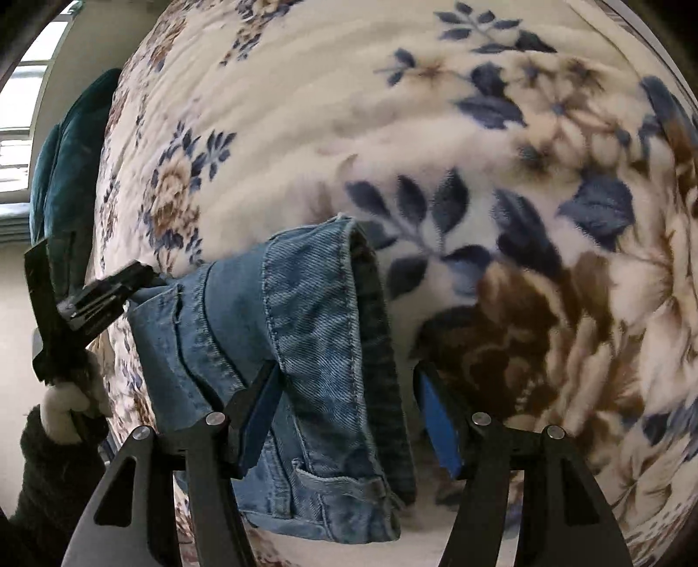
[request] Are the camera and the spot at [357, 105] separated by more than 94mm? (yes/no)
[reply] yes
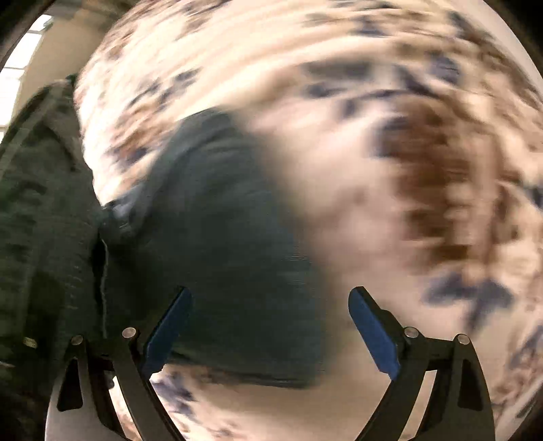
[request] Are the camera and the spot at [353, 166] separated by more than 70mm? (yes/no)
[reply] yes
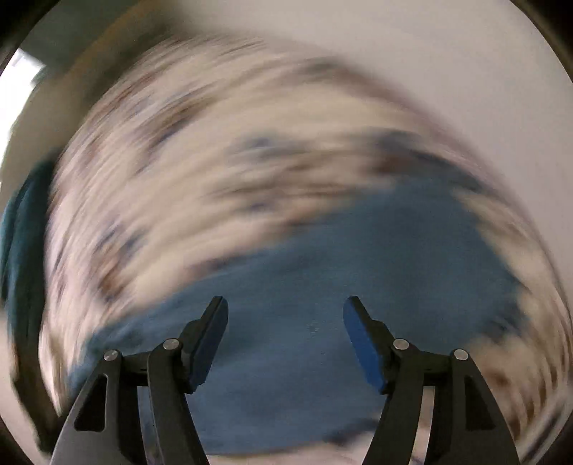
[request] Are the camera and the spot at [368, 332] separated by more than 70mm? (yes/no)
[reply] yes
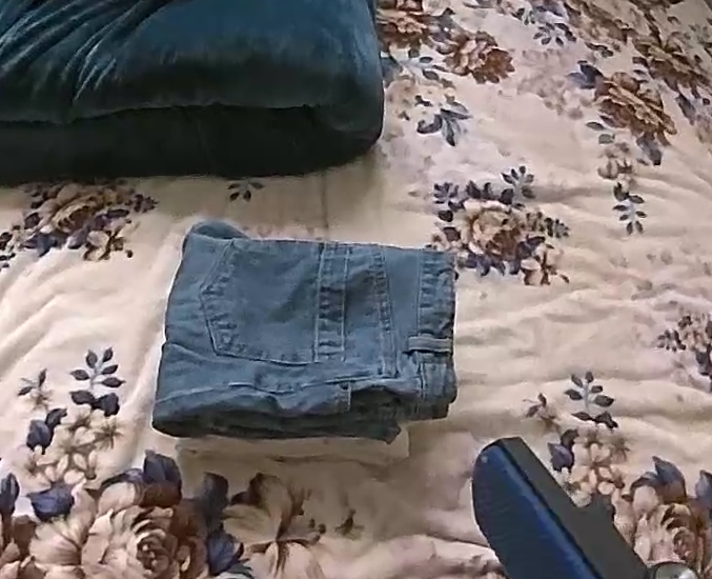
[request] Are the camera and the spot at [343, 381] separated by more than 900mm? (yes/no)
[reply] no
